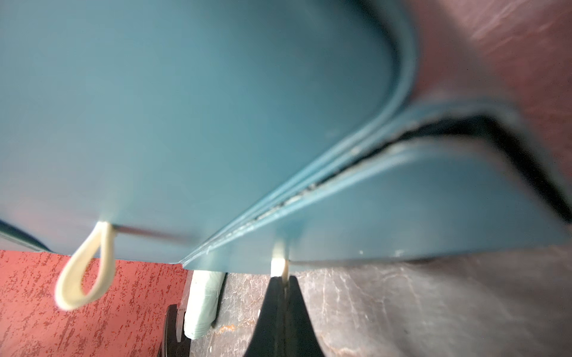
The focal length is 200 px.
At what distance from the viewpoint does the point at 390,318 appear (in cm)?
8.9

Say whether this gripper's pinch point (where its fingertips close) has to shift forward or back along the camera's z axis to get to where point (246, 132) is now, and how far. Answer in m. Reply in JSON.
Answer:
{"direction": "back", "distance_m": 0.057}

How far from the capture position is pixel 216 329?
0.27m

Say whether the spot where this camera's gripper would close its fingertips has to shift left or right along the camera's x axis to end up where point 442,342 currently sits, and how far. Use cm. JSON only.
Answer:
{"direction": "right", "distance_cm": 5.7}

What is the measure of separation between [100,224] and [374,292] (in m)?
0.12

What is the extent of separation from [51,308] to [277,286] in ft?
2.21

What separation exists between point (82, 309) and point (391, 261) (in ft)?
2.29

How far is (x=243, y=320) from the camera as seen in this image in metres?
0.21

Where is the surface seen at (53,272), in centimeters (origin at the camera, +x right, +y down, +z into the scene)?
(-53.4, 21.3, 46.7)

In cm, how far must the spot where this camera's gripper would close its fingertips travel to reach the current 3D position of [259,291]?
11.6

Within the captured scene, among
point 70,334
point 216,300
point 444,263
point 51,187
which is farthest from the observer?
point 70,334

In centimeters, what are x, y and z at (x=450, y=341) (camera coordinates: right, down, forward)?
(5.9, 5.5, 7.0)

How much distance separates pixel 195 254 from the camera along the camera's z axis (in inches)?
4.75

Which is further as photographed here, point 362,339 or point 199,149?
point 362,339

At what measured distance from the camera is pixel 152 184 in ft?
0.16

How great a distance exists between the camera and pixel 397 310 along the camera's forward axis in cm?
8.7

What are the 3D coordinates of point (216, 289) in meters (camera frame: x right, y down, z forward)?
(-0.089, 0.143, 0.269)

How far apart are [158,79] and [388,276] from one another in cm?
11.0

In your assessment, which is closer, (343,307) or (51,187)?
(51,187)

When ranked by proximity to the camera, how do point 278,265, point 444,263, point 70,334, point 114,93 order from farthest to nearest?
point 70,334, point 278,265, point 444,263, point 114,93

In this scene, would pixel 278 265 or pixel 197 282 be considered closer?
pixel 278 265

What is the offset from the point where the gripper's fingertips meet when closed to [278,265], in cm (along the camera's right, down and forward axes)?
(-0.2, -0.6, 1.0)

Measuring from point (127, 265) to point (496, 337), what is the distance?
702 millimetres

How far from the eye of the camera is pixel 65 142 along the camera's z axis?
0.04 m

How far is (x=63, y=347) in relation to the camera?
0.44 m

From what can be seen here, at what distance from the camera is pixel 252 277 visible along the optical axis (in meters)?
0.21
